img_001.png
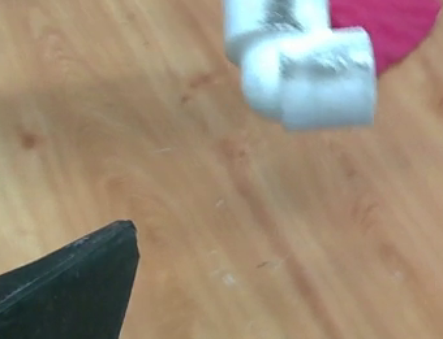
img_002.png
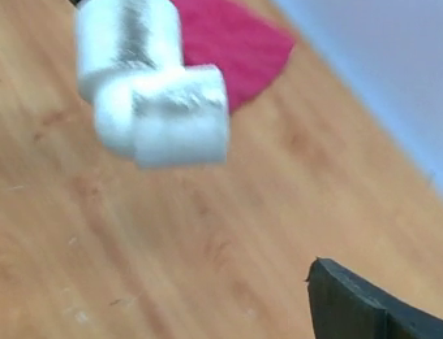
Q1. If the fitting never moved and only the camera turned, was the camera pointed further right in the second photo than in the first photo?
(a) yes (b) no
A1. (a)

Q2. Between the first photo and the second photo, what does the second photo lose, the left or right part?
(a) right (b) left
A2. (b)

